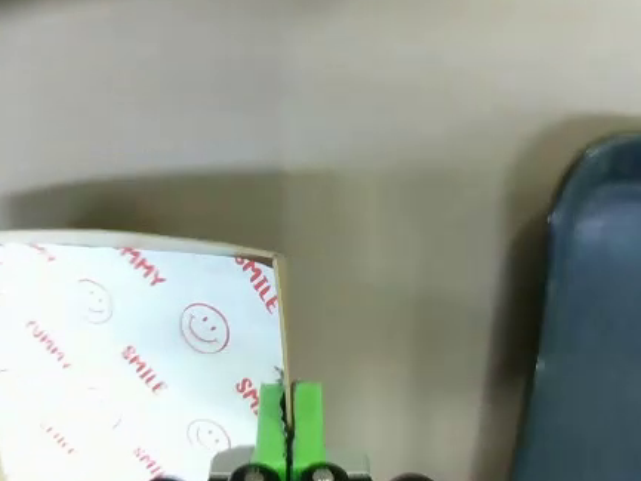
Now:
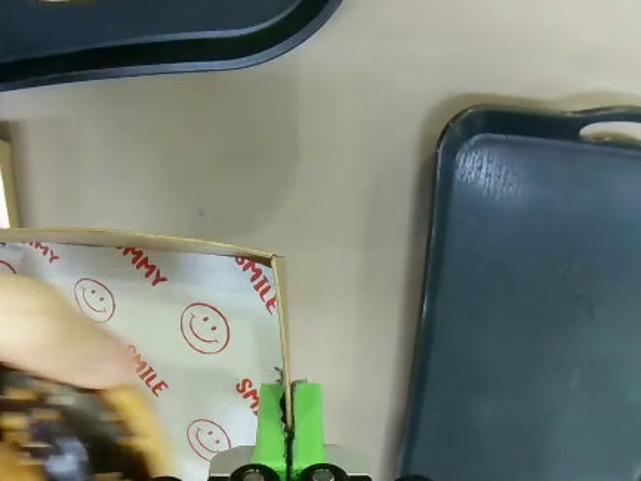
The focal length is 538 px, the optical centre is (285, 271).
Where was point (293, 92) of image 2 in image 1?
[281, 119]
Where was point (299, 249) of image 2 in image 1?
hidden
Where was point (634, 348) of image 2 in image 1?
out of view
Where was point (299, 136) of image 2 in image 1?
[296, 200]
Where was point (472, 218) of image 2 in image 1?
[596, 328]
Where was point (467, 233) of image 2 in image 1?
[585, 352]
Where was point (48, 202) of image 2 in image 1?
out of view
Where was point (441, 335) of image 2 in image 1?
out of view
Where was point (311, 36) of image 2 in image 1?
[308, 16]
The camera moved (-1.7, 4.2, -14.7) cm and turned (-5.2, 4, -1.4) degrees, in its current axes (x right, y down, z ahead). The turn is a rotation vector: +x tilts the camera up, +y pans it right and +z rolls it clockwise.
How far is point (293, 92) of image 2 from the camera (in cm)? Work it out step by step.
Match in image 1: (281, 119)
Lens distortion: too large to triangulate
Depth by eye: about 31.8 cm
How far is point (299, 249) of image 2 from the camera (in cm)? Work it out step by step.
Match in image 1: hidden, so can't triangulate
Depth by eye: about 35.7 cm
